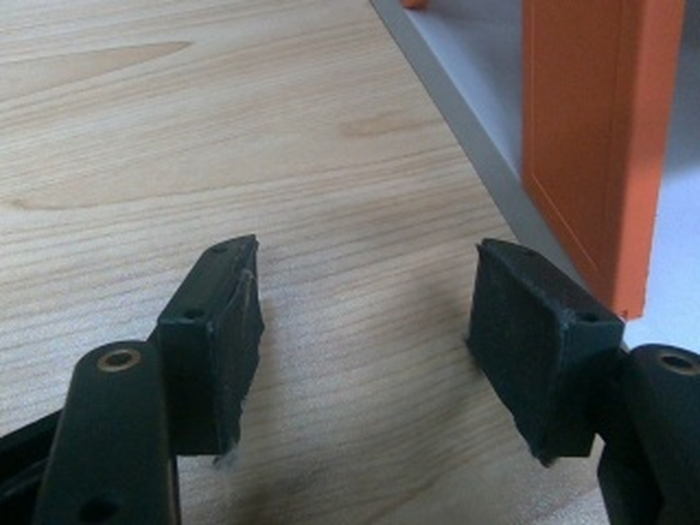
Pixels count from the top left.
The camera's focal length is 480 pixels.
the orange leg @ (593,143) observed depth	9.0 centimetres
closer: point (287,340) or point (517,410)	point (517,410)
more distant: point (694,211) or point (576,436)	point (694,211)
